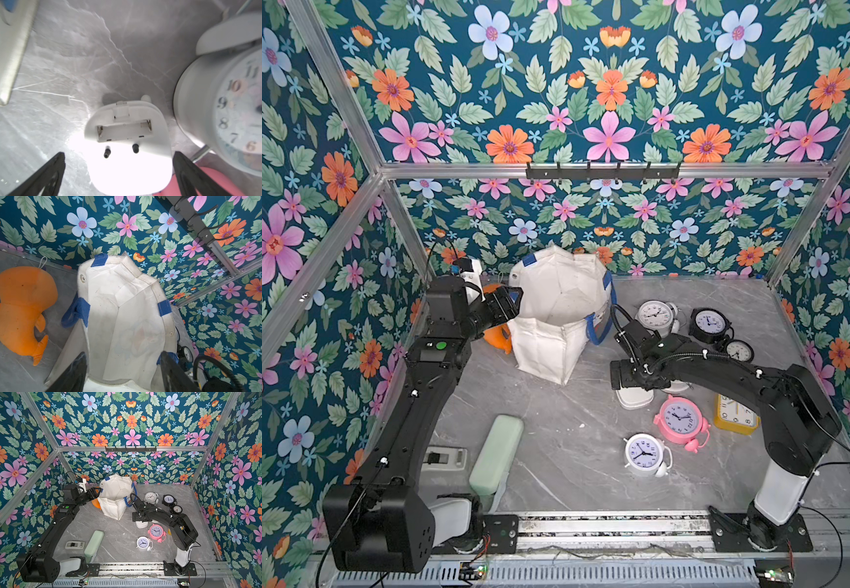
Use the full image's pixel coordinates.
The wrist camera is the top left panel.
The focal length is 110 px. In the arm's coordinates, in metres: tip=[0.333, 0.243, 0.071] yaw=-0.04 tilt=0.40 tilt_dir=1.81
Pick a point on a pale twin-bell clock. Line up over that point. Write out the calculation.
Pale twin-bell clock: at (226, 105)
Going straight down, the gripper lands at: (117, 157)
Offset right in the picture ≈ 0.091 m
Offset up in the picture ≈ 0.044 m
Picture right, in the arm's axes = (cos(yaw), sin(yaw)) = (cos(-0.04), sin(-0.04)) = (0.999, -0.040)
Picture up, in the arm's axes = (-sin(yaw), cos(yaw)) = (0.040, 0.999)
Move = offset right · picture right + offset up · picture up = 0.091 · (0.999, -0.040) + 0.044 · (0.040, 0.999) = (0.093, 0.040) m
Target = tip + move = (0.333, 0.243) + (0.093, 0.040) = (0.426, 0.283) m
Distance to move = √(0.093² + 0.040²) = 0.101 m
Lined up to begin with (within 0.02 m)? 0.101 ≥ 0.02, so no
